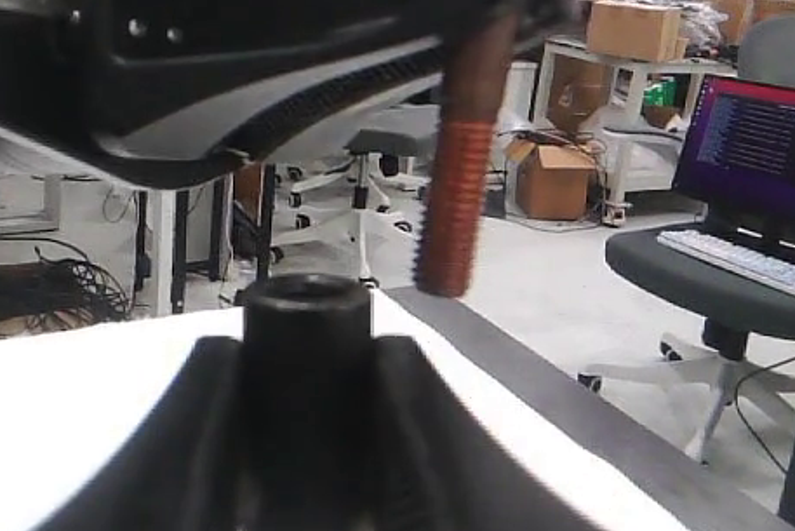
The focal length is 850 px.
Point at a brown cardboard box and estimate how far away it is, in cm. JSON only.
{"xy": [639, 32], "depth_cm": 327.4}
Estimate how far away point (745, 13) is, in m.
3.56
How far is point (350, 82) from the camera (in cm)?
14.2
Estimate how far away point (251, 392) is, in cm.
10.8
